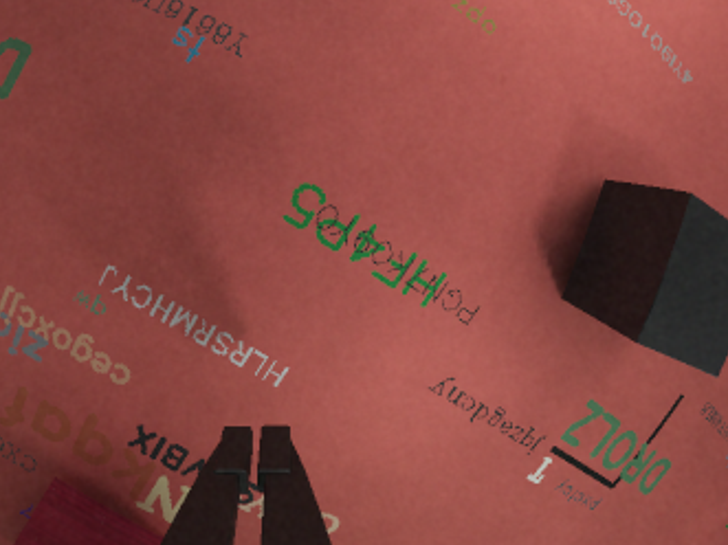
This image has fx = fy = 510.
the block at 665,273 distance from lens = 5 in
the spot at 31,363 distance from lens = 6 in
the spot at 194,332 distance from lens = 6 in
